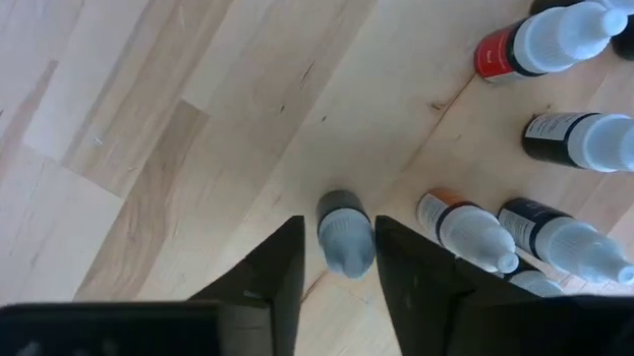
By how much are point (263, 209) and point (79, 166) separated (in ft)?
0.240

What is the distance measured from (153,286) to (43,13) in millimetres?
110

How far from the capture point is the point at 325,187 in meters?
0.132

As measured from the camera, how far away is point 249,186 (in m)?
0.131

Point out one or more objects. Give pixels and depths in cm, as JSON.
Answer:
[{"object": "bottles", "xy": [572, 138], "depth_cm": 10.5}]

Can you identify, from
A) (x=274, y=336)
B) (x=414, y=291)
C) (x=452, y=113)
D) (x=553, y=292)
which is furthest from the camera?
(x=452, y=113)

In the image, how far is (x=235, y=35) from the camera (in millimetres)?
120

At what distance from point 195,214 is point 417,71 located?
0.103 meters

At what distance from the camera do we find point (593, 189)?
0.445ft

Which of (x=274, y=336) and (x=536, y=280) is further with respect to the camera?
(x=536, y=280)

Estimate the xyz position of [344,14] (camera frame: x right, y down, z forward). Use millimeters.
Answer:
(10, -59, 119)

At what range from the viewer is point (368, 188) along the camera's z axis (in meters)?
0.132

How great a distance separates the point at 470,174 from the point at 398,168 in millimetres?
30

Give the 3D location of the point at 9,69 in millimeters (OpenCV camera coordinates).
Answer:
(-113, -40, 119)

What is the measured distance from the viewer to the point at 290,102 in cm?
12.5

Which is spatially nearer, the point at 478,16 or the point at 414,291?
the point at 414,291

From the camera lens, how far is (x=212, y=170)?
0.129 meters

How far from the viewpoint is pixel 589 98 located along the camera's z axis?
12.8 centimetres
